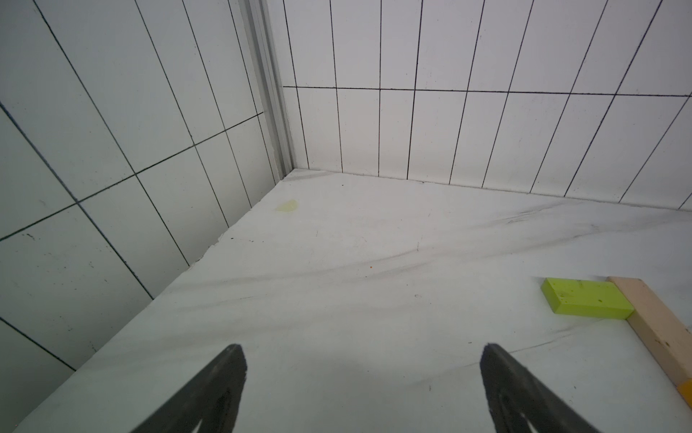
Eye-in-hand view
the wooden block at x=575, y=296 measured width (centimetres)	3.2
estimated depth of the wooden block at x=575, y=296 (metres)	0.220
